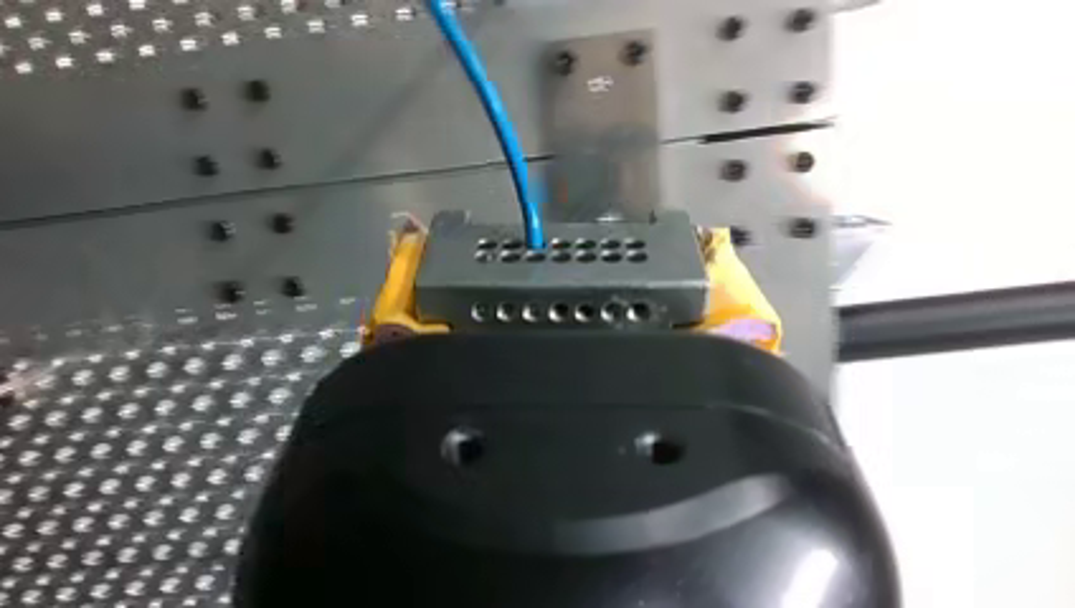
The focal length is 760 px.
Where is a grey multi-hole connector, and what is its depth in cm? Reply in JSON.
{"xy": [614, 277], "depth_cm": 11.3}
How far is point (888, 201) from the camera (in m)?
0.375
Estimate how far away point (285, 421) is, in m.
0.389
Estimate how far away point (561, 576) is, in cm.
6.3
